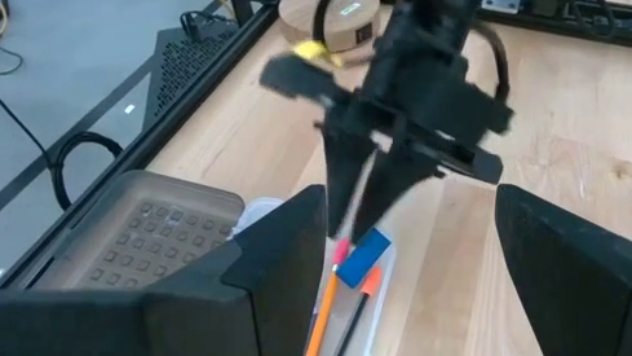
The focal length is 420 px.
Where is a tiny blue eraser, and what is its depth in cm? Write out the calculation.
Location: (359, 258)
Endpoints: (345, 281), (382, 233)
Size in pixels = sqrt((382 - 345)^2 + (281 - 233)^2) = 61 px
Actual size ≈ 4.8 cm
Depth = focal length * actual size / size in pixels = 420 * 4.8 / 61 = 33.0 cm
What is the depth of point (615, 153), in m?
0.43
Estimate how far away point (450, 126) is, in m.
0.23
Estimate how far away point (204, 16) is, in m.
1.10
